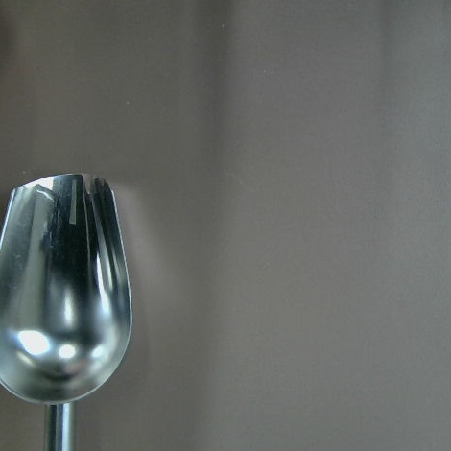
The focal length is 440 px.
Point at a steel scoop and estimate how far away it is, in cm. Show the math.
Pixel: (57, 323)
Edge pixels: (40, 402), (87, 175)
Size in the image = sqrt((87 - 40)^2 + (402 - 175)^2) = 232 px
True size: about 14.7 cm
Distance = focal length * true size / size in the image = 440 * 14.7 / 232 = 27.9 cm
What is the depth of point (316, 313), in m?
0.304
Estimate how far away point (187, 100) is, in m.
0.301
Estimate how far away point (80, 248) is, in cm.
29.2
